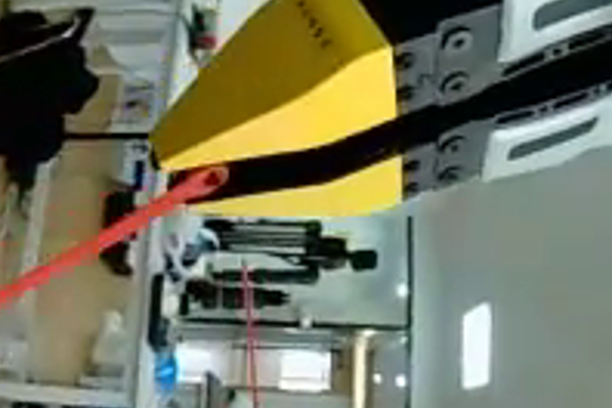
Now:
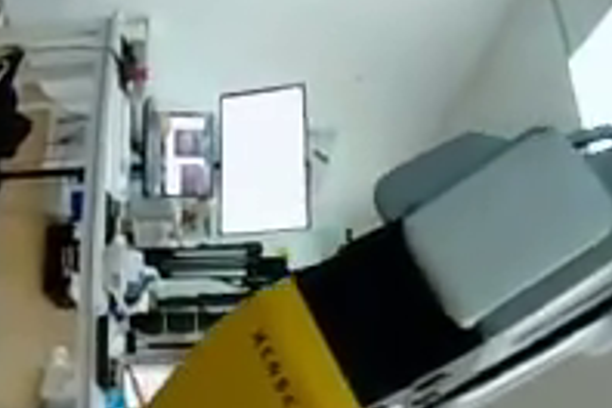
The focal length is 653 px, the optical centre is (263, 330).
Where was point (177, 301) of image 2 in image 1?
[233, 275]
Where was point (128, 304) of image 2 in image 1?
[184, 266]
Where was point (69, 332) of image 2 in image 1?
[124, 297]
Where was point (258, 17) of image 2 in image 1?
out of view
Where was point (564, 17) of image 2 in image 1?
out of view
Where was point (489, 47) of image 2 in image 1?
hidden
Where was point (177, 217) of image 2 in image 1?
hidden
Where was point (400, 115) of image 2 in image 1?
hidden
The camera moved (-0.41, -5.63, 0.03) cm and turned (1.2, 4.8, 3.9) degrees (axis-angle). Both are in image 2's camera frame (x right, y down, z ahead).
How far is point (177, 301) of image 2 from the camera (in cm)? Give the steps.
Same point in image 1: (233, 275)
Lens distortion: small
With the camera's turn undone = (233, 275) rotated by (-1.2, -4.8, -3.9) degrees = (175, 292)
Disparity in y = 292 - 301 = -9 px, too small to triangulate
Estimated depth ≈ 449.2 cm
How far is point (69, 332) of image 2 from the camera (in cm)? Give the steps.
Same point in image 1: (124, 297)
Lens distortion: too large to triangulate
Estimated depth ≈ 439.6 cm
